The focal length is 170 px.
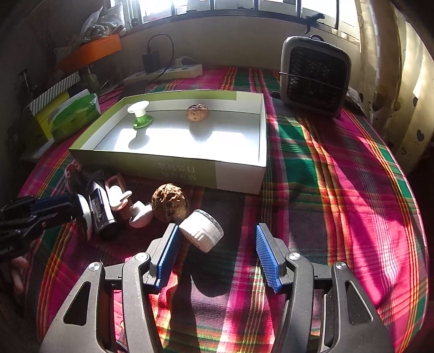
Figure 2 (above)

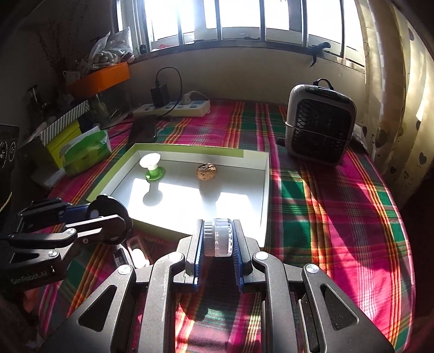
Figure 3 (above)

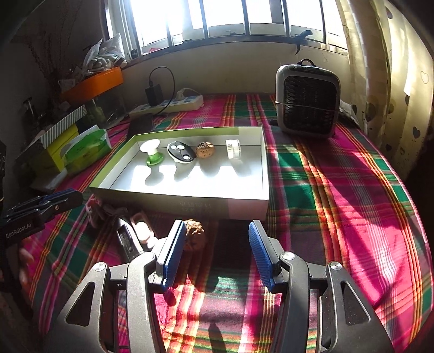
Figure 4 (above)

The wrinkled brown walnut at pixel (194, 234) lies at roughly 141 mm from the camera.
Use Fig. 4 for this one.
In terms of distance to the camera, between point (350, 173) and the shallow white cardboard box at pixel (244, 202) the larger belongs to point (350, 173).
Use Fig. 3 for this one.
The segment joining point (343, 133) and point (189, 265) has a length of 274 mm.
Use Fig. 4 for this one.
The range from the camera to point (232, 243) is 158 mm.
